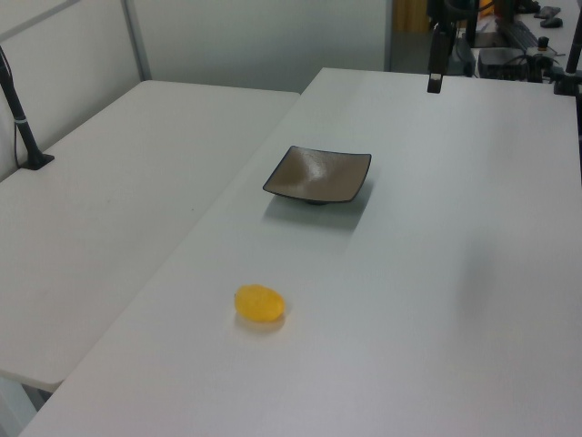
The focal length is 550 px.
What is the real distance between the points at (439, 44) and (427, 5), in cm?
7.6
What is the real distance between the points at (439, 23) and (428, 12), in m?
0.027
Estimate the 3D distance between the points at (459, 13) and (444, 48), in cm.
6.1
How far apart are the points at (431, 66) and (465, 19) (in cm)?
9.0
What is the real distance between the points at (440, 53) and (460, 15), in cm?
6.7
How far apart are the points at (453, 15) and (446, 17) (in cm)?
1.0
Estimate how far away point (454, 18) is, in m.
0.875
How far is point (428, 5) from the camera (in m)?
0.891
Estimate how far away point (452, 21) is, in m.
0.877
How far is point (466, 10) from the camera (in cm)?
87.3
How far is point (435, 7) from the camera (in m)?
0.879
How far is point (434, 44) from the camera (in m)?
0.873
